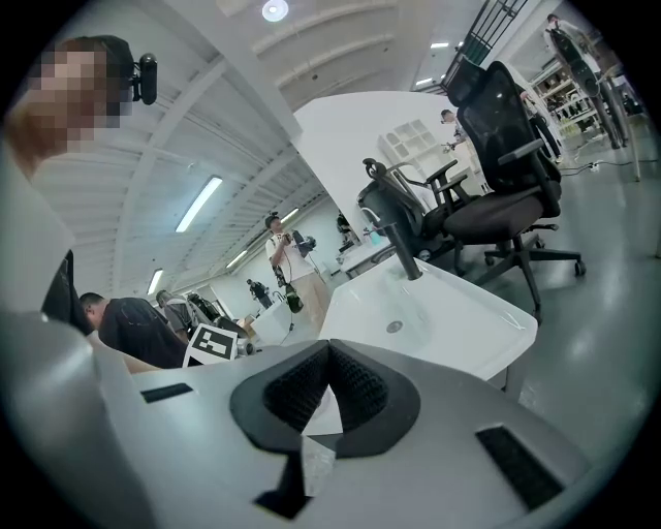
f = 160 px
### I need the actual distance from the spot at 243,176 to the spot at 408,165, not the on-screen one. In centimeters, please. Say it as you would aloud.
two hundred sixty-six centimetres

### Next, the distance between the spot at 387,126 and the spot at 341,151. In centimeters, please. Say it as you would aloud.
one hundred thirteen centimetres

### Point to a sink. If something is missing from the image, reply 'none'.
435,305

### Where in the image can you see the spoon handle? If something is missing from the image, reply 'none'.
none

